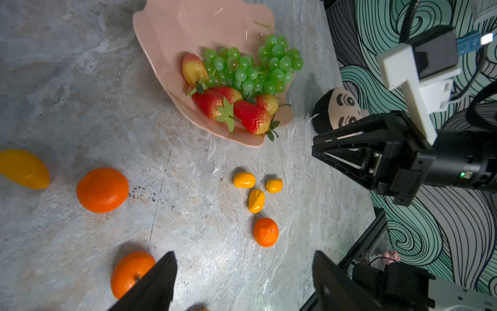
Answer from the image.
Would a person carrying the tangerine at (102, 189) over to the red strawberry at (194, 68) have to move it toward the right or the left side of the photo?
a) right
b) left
a)
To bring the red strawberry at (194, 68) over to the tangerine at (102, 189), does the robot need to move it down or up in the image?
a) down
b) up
a)
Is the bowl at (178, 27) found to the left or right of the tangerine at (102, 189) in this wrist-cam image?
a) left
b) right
b)
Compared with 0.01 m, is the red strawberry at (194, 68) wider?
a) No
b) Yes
b)
